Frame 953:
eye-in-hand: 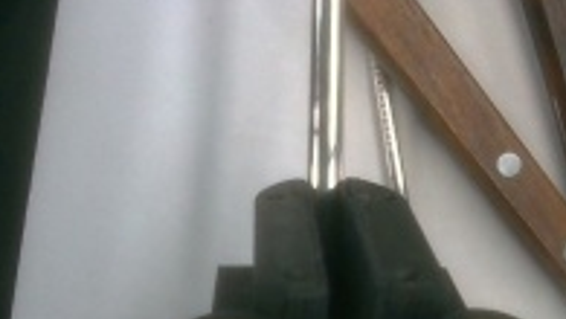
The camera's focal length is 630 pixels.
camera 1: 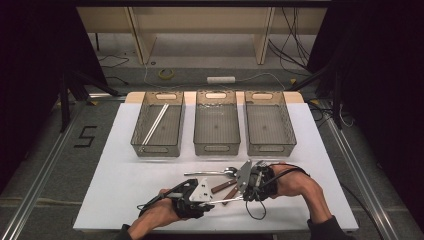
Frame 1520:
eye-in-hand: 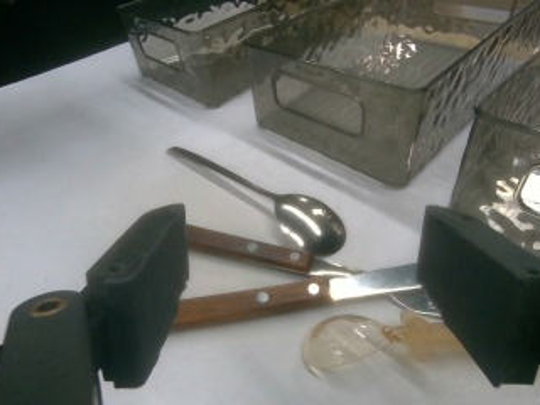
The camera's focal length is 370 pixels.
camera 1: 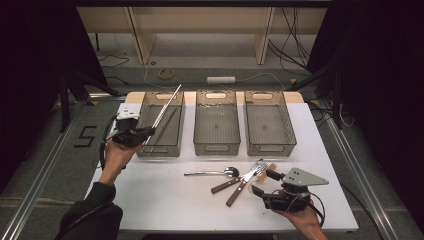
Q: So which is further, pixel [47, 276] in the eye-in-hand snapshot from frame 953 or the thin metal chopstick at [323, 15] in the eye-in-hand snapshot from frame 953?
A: pixel [47, 276] in the eye-in-hand snapshot from frame 953
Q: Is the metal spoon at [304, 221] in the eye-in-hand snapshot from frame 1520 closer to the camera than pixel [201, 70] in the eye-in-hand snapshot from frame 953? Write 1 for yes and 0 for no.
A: 0
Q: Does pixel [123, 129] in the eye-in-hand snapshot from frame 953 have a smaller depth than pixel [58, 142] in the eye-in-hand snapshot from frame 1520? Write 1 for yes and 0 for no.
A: 1
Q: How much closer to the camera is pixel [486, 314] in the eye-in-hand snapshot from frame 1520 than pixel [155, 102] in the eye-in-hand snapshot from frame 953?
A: 3.5 inches
